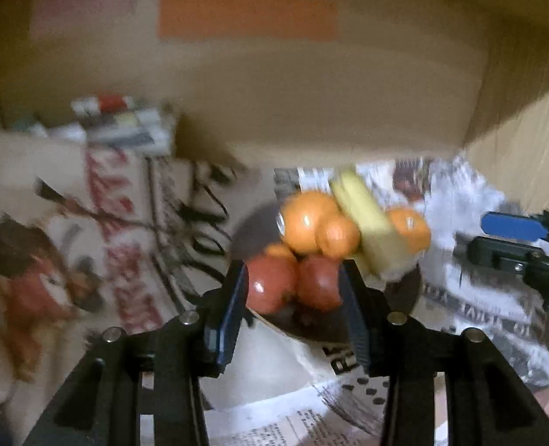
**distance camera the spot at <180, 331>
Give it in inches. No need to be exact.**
Around 3 in

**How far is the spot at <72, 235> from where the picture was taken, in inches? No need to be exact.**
Around 8 in

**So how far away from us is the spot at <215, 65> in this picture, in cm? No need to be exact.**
Around 26 cm

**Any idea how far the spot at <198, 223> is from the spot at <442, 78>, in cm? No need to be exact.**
Around 42 cm

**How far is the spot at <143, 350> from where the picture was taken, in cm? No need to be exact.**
Around 7 cm

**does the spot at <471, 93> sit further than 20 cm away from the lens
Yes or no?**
Yes

